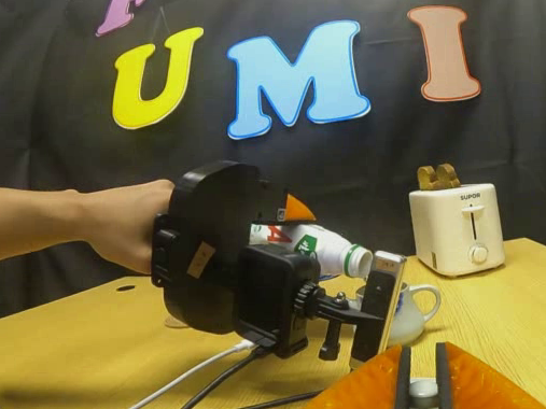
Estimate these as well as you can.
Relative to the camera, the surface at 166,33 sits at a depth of 96.3 cm.
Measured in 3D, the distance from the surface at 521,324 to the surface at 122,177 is 100.5 cm.
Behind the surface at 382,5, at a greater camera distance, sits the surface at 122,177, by 18.1 cm.
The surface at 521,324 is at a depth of 25.4 cm.
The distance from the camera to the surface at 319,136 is 79.4 cm.
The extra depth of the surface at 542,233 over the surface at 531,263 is 15.6 cm.
